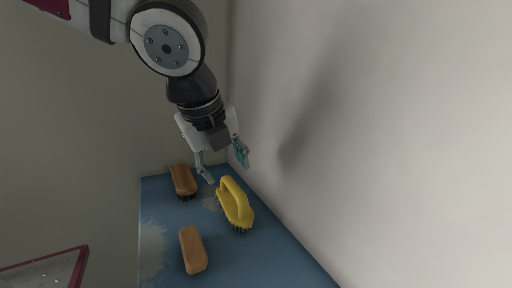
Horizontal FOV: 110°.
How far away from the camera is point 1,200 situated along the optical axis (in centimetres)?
45.3

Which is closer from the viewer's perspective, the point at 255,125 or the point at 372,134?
the point at 372,134

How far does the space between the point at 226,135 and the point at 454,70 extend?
0.256m

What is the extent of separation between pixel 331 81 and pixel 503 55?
165mm

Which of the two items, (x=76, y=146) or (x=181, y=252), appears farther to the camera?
(x=76, y=146)

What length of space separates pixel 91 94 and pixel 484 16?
2.281ft

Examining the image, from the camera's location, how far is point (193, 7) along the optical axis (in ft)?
0.635

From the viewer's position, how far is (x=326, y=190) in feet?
1.055

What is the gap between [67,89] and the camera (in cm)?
44.6

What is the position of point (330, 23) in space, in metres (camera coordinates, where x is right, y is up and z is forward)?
(0.114, 0.185, 0.279)

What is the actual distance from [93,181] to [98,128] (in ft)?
0.535

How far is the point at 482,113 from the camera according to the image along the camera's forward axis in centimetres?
16.2

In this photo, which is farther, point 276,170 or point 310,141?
point 276,170

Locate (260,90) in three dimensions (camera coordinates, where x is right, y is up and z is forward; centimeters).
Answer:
(1.2, 13.8, 47.1)

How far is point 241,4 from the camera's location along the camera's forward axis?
506 mm

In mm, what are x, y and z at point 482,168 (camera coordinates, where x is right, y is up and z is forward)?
(205, -22, 165)

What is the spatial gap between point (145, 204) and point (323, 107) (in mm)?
491

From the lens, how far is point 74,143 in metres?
0.486

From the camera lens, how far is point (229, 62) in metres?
0.617

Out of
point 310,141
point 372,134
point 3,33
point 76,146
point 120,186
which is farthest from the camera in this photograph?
point 120,186

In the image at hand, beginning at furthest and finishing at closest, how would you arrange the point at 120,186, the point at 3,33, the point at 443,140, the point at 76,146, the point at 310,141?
the point at 120,186, the point at 76,146, the point at 3,33, the point at 310,141, the point at 443,140

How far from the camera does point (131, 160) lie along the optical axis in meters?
0.567

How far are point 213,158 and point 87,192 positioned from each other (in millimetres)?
383
